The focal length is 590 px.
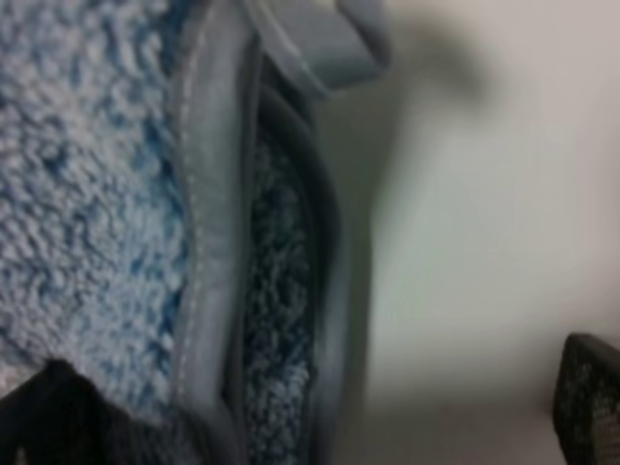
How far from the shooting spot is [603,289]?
0.103 m

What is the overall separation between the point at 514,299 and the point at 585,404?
2.1 centimetres

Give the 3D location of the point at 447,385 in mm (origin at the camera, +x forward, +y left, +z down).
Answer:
(110, -25, 28)

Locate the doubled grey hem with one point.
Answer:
(208, 195)

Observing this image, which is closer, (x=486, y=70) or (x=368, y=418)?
(x=486, y=70)

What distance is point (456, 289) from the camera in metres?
0.104

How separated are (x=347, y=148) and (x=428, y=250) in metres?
0.022

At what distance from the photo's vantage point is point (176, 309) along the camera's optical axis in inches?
3.22

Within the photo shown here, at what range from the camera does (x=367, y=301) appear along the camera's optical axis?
0.350 feet

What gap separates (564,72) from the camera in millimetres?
92

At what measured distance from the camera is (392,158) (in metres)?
0.098

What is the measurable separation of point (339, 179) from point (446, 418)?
51 mm

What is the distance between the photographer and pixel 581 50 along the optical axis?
0.297 ft

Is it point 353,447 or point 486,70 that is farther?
point 353,447

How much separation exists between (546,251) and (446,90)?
0.107 ft

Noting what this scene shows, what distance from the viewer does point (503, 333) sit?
0.348 ft

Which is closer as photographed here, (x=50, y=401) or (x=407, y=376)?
(x=50, y=401)

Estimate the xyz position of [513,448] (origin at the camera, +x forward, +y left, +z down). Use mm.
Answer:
(116, -39, 42)
